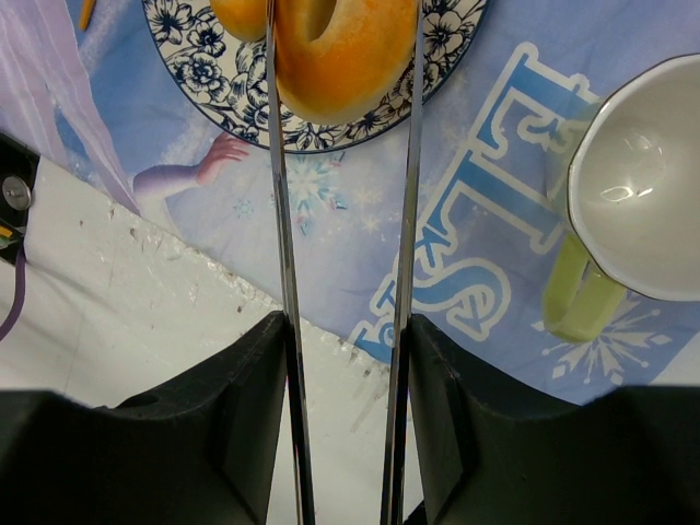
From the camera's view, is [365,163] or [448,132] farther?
[365,163]

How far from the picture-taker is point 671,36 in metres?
0.217

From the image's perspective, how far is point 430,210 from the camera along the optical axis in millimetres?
274

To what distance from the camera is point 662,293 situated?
14.9cm

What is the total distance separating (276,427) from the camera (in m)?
0.125

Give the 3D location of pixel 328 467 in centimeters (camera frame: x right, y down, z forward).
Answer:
(-1.4, 17.1, 35.4)

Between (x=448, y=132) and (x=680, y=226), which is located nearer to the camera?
(x=680, y=226)

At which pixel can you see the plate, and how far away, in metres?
[220, 77], 0.279 metres

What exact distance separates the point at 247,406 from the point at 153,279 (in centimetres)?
29.8

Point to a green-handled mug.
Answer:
[645, 197]

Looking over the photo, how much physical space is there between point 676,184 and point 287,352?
22.0cm

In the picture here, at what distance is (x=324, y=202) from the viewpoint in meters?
0.294

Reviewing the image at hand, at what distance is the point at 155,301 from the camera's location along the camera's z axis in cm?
36.1

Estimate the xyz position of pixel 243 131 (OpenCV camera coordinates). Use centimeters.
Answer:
(-6.6, -8.3, 27.6)

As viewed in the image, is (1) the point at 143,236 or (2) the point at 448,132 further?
(1) the point at 143,236

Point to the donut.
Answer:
(341, 56)

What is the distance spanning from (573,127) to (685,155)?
0.054 metres

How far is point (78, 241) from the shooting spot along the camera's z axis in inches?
14.45

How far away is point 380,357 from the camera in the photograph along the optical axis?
0.311m

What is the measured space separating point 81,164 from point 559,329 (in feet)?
1.176
